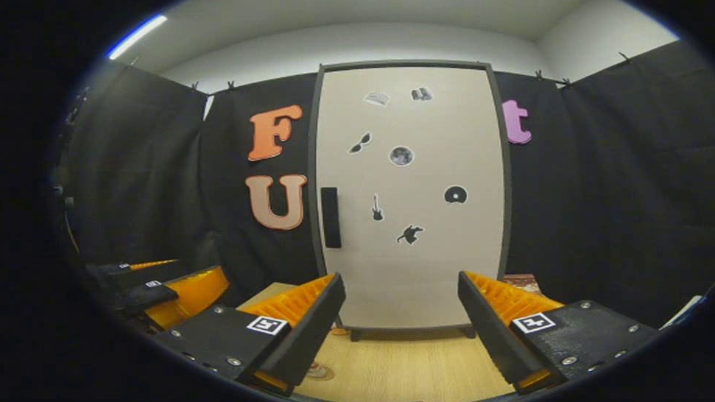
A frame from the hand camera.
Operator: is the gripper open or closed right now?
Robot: the gripper is open.
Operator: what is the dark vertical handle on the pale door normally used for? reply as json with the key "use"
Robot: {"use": "pulling the door open or closed"}
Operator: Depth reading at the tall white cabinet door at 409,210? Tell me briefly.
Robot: 43.2 centimeters or so.
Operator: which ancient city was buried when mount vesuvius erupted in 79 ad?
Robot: pompeii was buried by that eruption.
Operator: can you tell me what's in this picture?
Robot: a wide-angle view past orange and black gripper fingers shows a pale cabinet covered in black and white stickers, with colourful letters on the black curtains around it.
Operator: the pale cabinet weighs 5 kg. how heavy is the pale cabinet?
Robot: 5 kg
